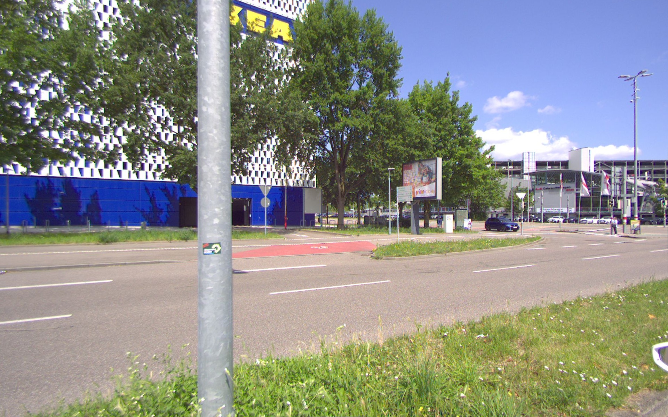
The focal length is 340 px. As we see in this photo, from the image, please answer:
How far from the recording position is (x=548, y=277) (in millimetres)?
8101

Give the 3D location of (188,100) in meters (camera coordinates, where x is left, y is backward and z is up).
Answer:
(0.80, -1.86, 0.58)

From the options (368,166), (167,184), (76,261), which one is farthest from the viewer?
(167,184)

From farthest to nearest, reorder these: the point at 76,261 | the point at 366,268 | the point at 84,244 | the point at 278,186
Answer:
the point at 278,186 → the point at 84,244 → the point at 76,261 → the point at 366,268

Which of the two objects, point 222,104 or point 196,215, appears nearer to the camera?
point 196,215

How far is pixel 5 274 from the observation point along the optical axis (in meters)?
9.17

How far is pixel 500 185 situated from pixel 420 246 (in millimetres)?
69012

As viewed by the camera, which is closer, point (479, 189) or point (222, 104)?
point (222, 104)

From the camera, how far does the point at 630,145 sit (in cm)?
3195

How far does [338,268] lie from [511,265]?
17.0 ft

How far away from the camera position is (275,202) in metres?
40.7

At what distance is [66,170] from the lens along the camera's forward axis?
29.7m

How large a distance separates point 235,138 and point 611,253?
19.0m

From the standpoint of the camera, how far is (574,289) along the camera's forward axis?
6.57m

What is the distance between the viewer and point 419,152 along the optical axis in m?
29.1

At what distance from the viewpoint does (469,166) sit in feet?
108

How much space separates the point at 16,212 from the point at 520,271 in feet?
119

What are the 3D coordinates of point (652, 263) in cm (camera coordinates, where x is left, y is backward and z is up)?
(-954, -1034, -153)

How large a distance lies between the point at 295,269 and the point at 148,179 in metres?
29.5

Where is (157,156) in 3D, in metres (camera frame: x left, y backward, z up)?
(17.58, -33.68, 5.11)

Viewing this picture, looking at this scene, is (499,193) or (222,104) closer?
(222,104)

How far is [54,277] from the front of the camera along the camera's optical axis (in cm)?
836

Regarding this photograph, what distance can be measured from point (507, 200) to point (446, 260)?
6752cm
